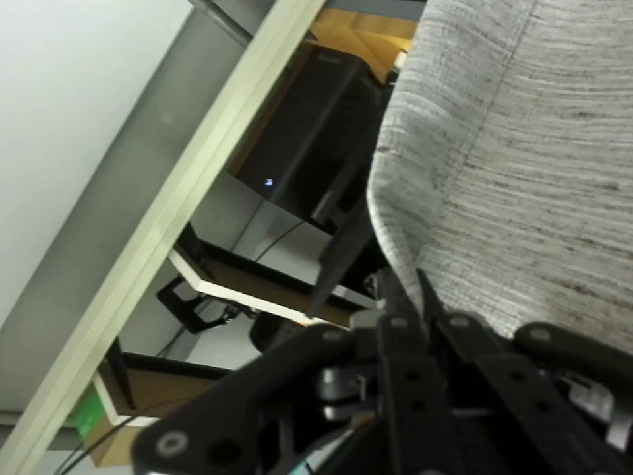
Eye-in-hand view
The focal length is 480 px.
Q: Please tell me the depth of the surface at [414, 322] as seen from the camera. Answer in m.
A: In camera coordinates, the surface at [414, 322] has a depth of 0.13 m.
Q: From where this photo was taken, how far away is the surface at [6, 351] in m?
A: The estimated depth of the surface at [6, 351] from the camera is 1.47 m.
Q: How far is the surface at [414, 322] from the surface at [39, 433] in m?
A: Between the surface at [414, 322] and the surface at [39, 433], the distance is 1.36 m.
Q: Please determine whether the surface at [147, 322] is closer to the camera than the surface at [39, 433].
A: nope
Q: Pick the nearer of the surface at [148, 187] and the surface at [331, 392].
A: Looking at the surface at [148, 187] and the surface at [331, 392], the camera sits closer to the surface at [331, 392].
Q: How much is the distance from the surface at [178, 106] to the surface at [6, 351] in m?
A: The 3D distance between the surface at [178, 106] and the surface at [6, 351] comes to 0.91 m.
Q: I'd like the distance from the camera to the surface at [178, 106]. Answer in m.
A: The surface at [178, 106] sits 1.45 m from the camera.
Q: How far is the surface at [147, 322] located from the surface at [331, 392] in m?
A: As the crow flies, the surface at [147, 322] to the surface at [331, 392] is 1.59 m.
